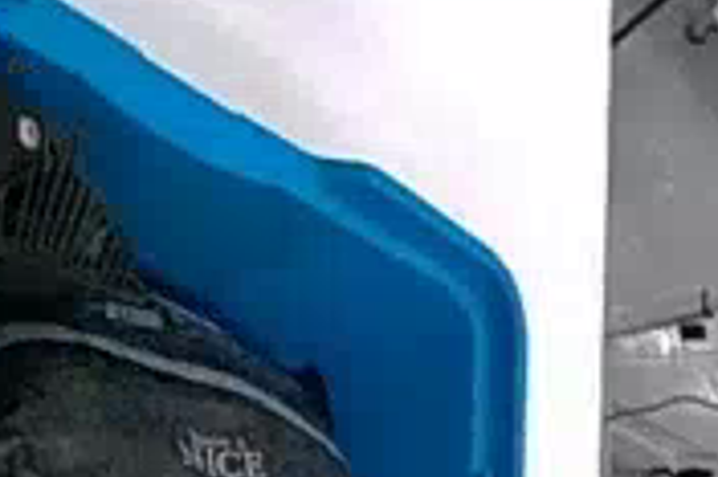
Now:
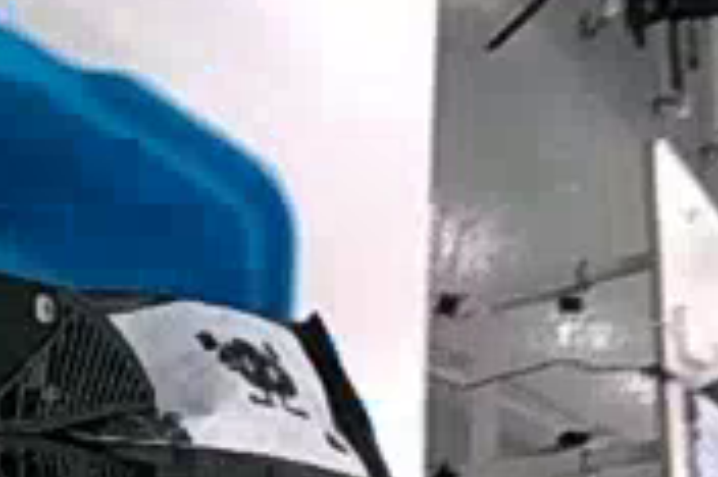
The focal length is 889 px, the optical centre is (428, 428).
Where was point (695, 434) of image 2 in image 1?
out of view
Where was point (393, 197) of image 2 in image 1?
[570, 251]
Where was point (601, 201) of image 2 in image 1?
[704, 213]
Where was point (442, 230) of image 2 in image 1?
hidden
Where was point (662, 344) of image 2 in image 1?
out of view
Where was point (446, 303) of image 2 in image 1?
hidden
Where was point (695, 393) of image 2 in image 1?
out of view
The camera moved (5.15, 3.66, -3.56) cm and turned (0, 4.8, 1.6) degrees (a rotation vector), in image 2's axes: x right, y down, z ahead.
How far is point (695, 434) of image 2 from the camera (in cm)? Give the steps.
In image 1: out of view, so can't triangulate
Depth ≈ 103.0 cm
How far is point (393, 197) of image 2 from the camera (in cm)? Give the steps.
In image 1: (570, 251)
Lens distortion: small
Without the rotation = (570, 251) rotated by (0, -4.8, -1.6) degrees = (490, 250)
Shift in x = 490 - 393 = 97 px
Pixels from centre = 490 - 428 = 62 px
Depth = (focal length * move right - pixels from centre * move ahead) / shift = (889 * 5.15 - 62 * (-3.56)) / 97 = (4578.35 - (-220.72)) / 97 = 4799.07 / 97 = 49.5 cm
